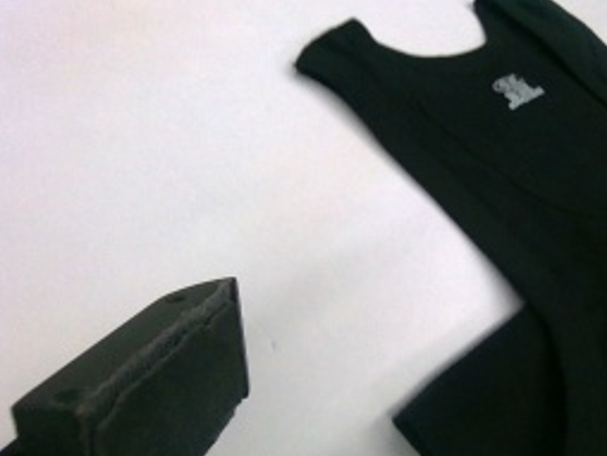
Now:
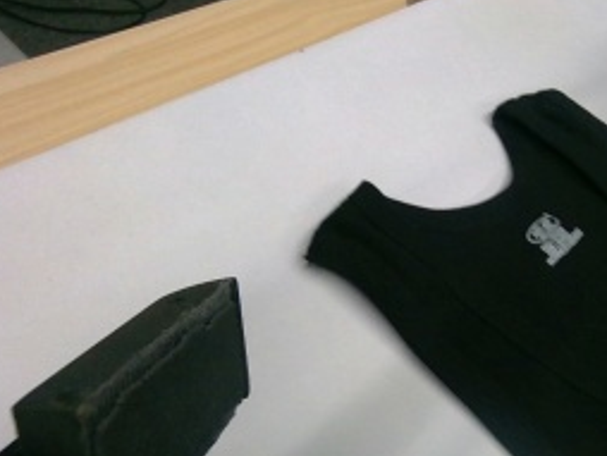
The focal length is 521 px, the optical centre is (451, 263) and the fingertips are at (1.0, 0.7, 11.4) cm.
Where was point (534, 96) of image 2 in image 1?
out of view
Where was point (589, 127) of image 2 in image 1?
[560, 19]
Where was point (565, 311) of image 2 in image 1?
[520, 140]
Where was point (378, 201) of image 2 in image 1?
[365, 37]
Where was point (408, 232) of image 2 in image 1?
[388, 62]
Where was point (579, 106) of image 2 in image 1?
[554, 2]
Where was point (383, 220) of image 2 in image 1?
[367, 50]
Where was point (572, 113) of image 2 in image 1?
[547, 6]
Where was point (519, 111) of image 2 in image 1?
out of view
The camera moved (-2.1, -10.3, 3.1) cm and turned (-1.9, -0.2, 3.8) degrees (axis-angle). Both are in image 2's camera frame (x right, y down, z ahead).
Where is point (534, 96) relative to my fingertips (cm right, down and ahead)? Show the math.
Match in image 1: out of view, so can't triangulate
Depth by eye: about 33.4 cm
Right of the camera = (x - centre x) * depth / focal length = (534 - 451) * 33.4 / 521 = 5.3 cm
Down from the camera = (y - centre y) * depth / focal length = (96 - 263) * 33.4 / 521 = -10.7 cm
Offset = (right, down, depth) - fingertips = (5.3, -10.7, 33.4) - (1.0, 0.7, 11.4) = (4.3, -11.4, 22.0) cm
If I closed now, would that point be between the fingertips? no
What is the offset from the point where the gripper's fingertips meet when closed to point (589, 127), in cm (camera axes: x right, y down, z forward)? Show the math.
Match in image 1: (560, 19)
Lens distortion: small
With the camera's turn undone = (560, 19) rotated by (1.9, 0.2, -3.8) degrees = (546, -9)
Shift in y = -9 - 127 = -136 px
Pixels from centre = -9 - 263 = -272 px
Depth = (focal length * move down - pixels from centre * move ahead) / shift = (521 * (-10.3) - (-272) * 3.1) / (-136) = (-5366.3 - (-843.2)) / (-136) = -4523.1 / (-136) = 33.3 cm
Right of the camera = (x - centre x) * depth / focal length = (589 - 451) * 33.3 / 521 = 8.8 cm
Down from the camera = (y - centre y) * depth / focal length = (127 - 263) * 33.3 / 521 = -8.7 cm
Offset = (right, down, depth) - fingertips = (8.8, -8.7, 33.3) - (1.0, 0.7, 11.4) = (7.8, -9.4, 21.9) cm
If I closed now, would that point be between the fingertips? no
